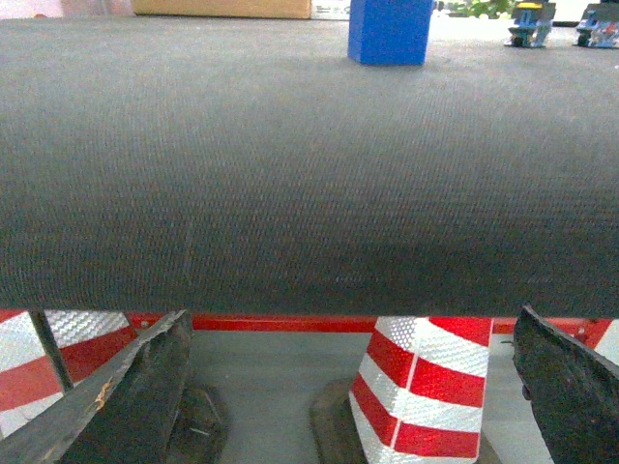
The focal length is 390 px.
The blue bin near (390, 31) lies at roughly 259 millimetres from the camera.
Seen from the camera, of point (113, 362) and point (518, 55) the further one is point (518, 55).
Between the blue bin near (390, 31) and point (457, 440), the distance is 651 millimetres.
